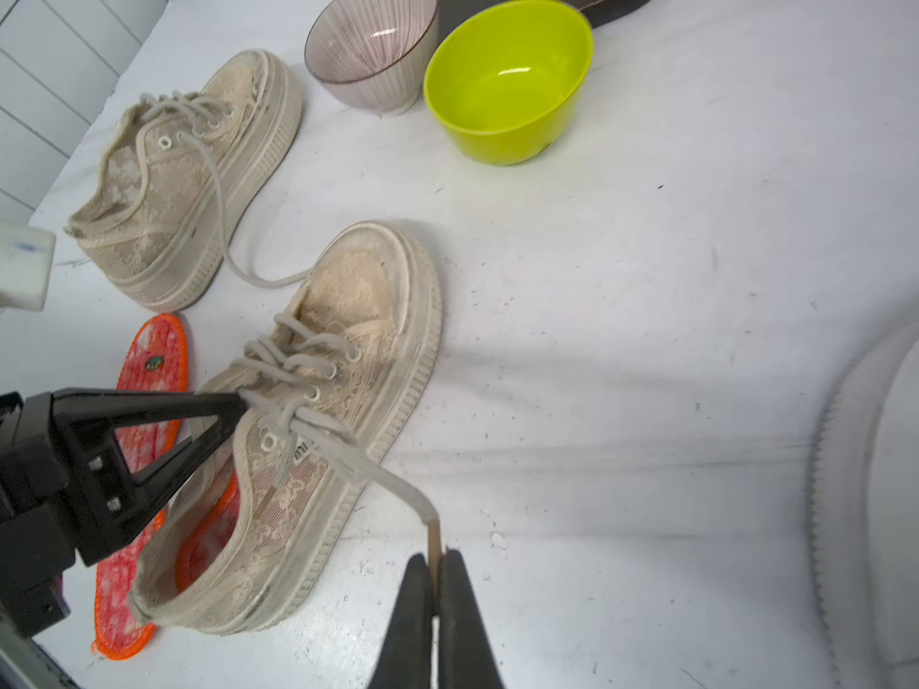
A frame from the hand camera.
Q: How much do the fingers need to go left or right to get in line with the orange-edged insole @ <153, 371>?
A: Left by 24.1 centimeters.
Q: camera to the orange-edged insole @ <153, 371> distance pls
A: Approximately 33.2 centimeters.
